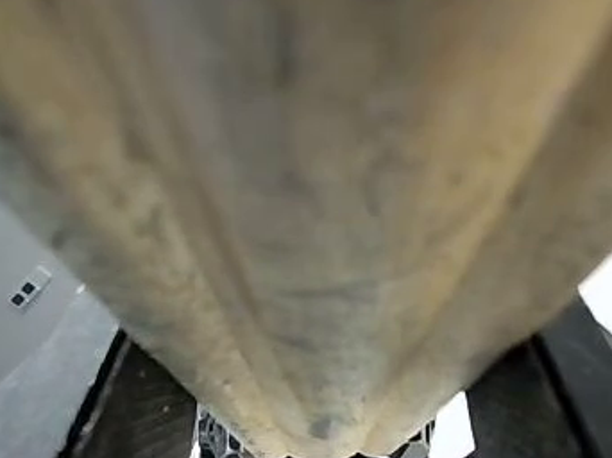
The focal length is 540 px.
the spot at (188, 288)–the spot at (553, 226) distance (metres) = 0.04
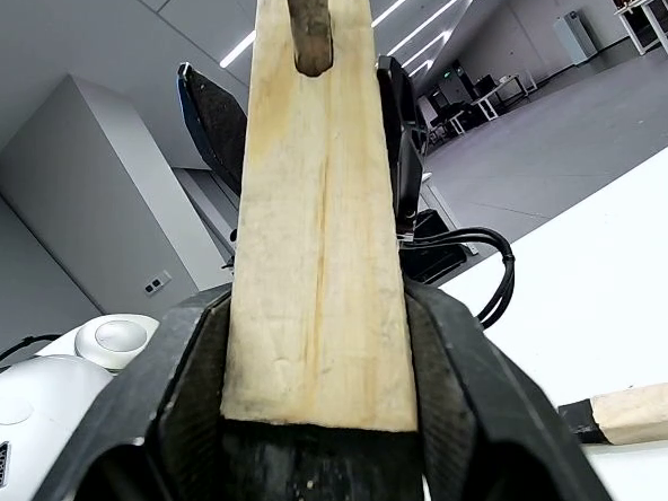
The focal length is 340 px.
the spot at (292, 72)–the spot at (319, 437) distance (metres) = 0.10
